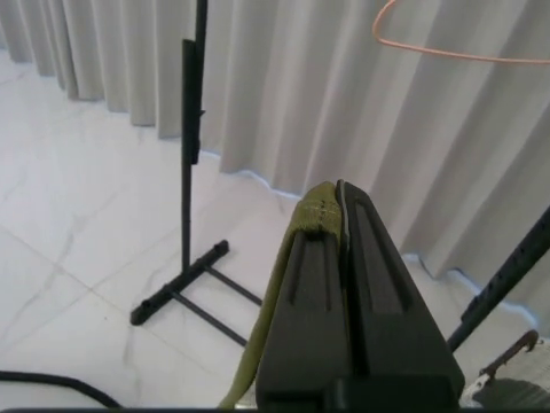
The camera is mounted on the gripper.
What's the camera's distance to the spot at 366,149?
133 centimeters

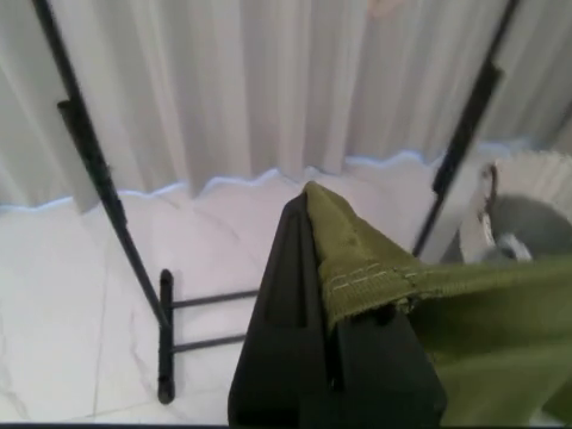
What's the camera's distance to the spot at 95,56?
110 centimeters

